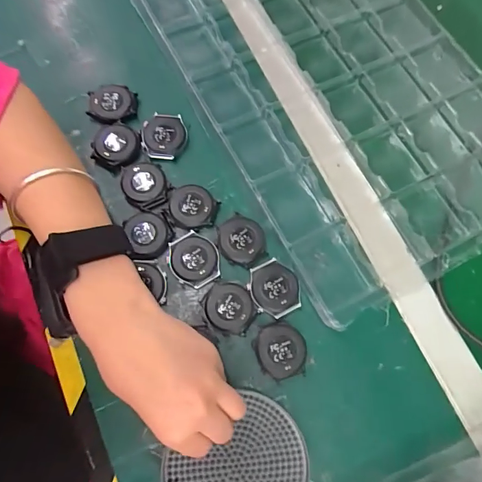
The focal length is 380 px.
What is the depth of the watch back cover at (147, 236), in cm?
35.7
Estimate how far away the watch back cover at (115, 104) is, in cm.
40.5
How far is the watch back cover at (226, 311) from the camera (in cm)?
34.6
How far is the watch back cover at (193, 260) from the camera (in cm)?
35.8
